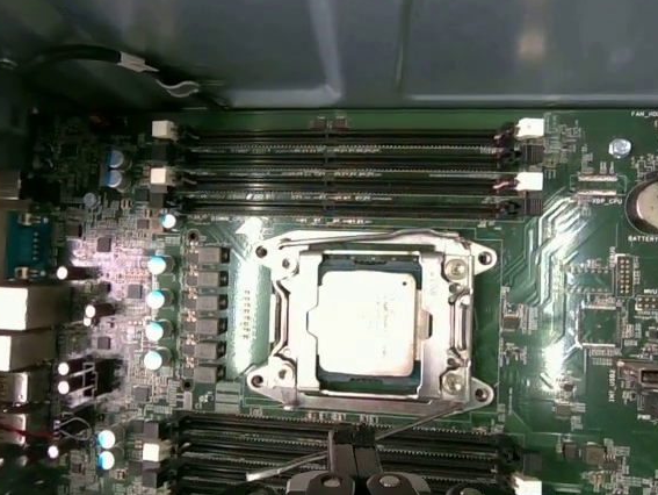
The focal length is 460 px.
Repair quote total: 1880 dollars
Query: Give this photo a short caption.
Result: Robot gripper over an open computer
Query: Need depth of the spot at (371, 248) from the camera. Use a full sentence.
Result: Seen from the camera, the spot at (371, 248) lies at a depth of 7.7 in.
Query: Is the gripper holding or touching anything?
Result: The gripper doesn't seem to be holding anything, though its tips are over the lower memory slots, so I can't tell whether it touches them.
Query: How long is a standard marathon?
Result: A standard marathon is 42.195 kilometres long, or about 26.2 miles.
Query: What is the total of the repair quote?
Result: The repair quote comes to 1880 dollars.
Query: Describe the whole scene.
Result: A green computer circuit board sits inside a grey case, with a square silver chip held in a metal frame near the middle. Rows of long dark slots run above and below the chip, and ports and small round components line the left side. Dark gripper fingers reach in from the bottom edge.
